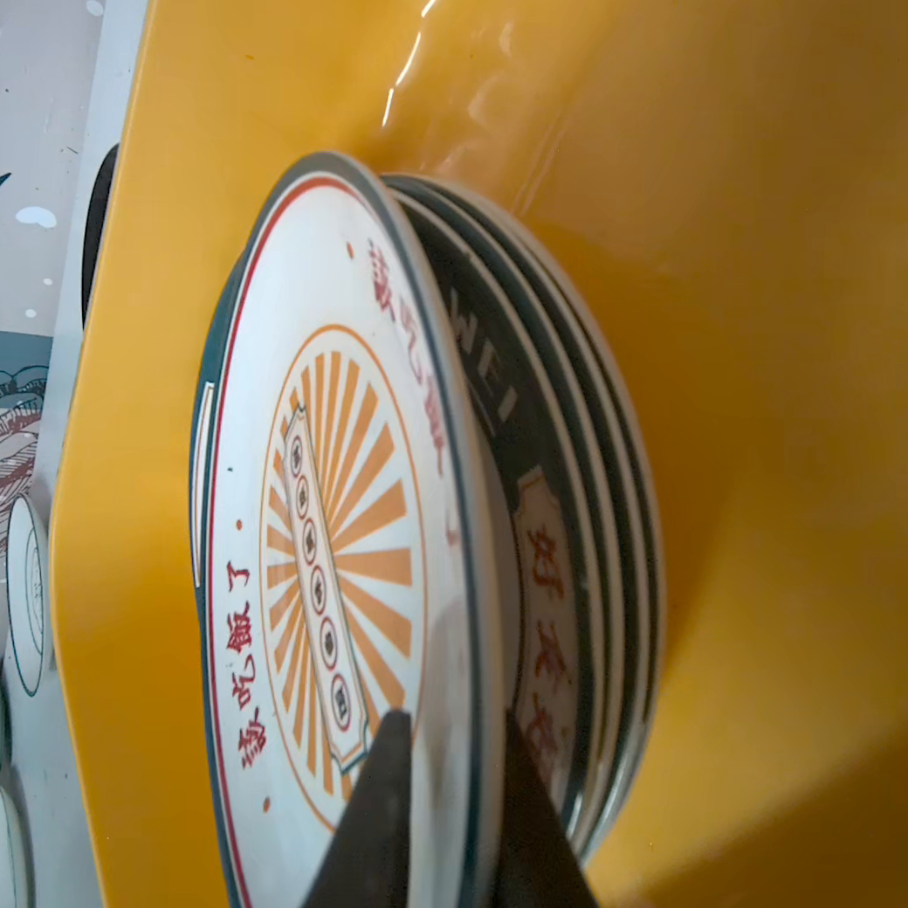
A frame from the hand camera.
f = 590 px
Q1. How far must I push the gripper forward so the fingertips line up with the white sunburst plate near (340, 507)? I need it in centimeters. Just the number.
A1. 6.2

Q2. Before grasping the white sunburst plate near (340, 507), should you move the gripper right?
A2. no

